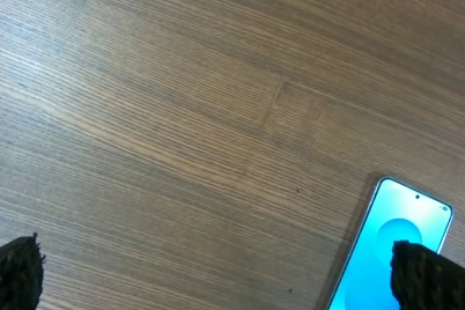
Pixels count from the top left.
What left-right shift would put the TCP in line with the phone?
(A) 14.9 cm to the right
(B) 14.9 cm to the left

A

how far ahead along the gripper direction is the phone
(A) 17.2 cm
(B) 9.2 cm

A

